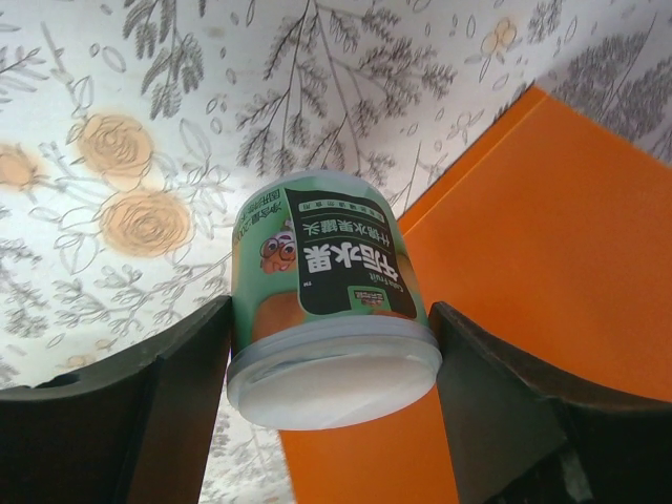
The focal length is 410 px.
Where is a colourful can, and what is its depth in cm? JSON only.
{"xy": [337, 351], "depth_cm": 10.9}
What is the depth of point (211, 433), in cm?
12.3
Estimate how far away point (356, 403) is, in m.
0.138
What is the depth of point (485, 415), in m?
0.090
